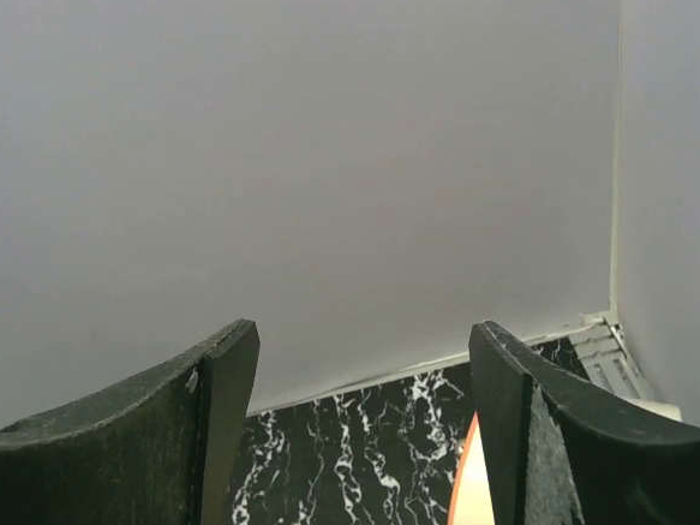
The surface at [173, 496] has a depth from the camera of 3.6 inches.
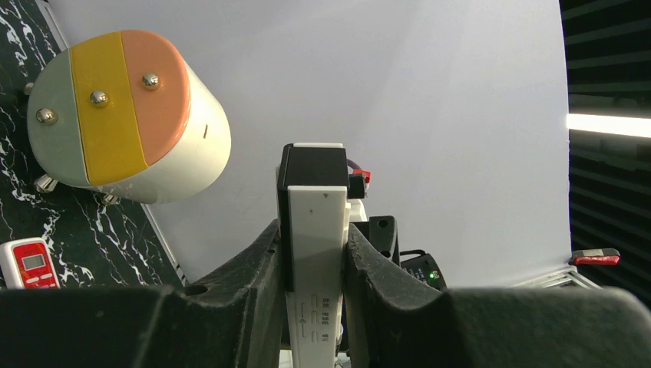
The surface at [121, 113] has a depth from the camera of 17.6 inches.
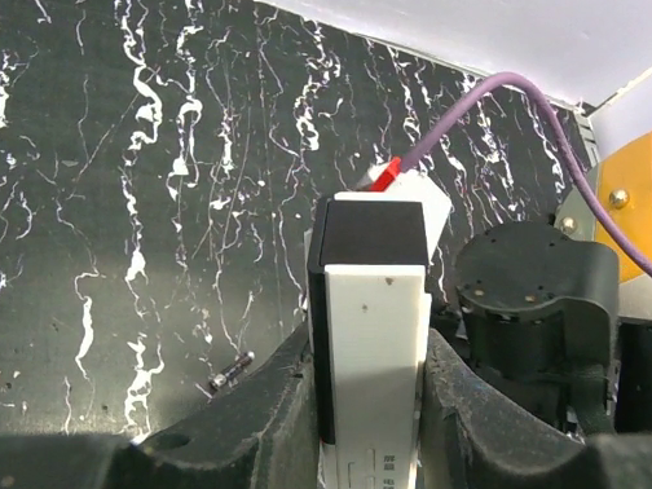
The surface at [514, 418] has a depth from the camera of 3.2 inches.
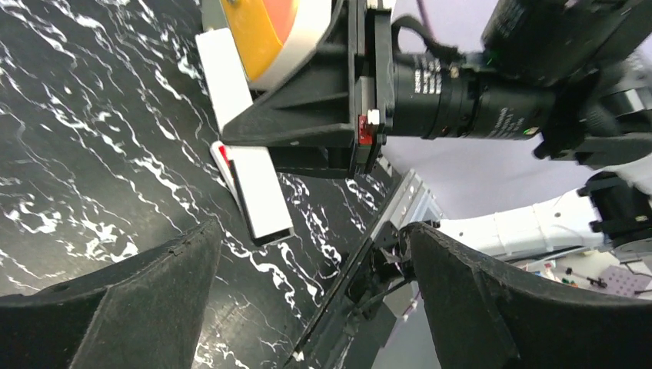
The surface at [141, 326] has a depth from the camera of 3.3 inches.
